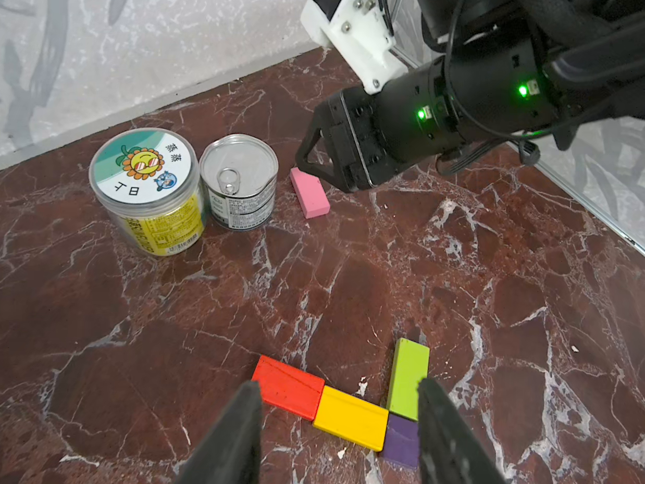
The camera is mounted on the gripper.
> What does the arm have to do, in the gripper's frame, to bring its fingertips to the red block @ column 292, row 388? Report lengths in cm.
In the end effector's own frame, reaching the red block @ column 292, row 388 takes a move of 4.0 cm to the left, 17.9 cm down and 13.5 cm forward.
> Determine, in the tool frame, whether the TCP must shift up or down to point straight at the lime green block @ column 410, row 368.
Shift down.
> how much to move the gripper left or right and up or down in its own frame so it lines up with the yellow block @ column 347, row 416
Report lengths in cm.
Go 0.7 cm to the right and 19.6 cm down.
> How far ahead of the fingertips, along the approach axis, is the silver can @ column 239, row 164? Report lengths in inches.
About 10.5 in, forward only.
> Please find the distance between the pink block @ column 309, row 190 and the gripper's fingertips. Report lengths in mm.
Roughly 322 mm.
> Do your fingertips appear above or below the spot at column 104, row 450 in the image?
The fingertips appear above the spot at column 104, row 450 in the image.
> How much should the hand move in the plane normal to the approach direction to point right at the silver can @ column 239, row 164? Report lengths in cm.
Aligning the claw with the silver can @ column 239, row 164 in gripper coordinates takes 10.0 cm to the left and 4.2 cm down.
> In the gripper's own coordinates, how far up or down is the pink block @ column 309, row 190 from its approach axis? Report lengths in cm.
For the arm to point straight at the pink block @ column 309, row 190, its up/down shift in the tool frame is 8.8 cm down.
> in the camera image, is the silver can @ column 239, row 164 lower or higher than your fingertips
The silver can @ column 239, row 164 is higher in the camera image.
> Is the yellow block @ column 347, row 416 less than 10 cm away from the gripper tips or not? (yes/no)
No
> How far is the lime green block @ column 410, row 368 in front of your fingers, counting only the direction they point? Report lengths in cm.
16.1 cm along the approach axis.
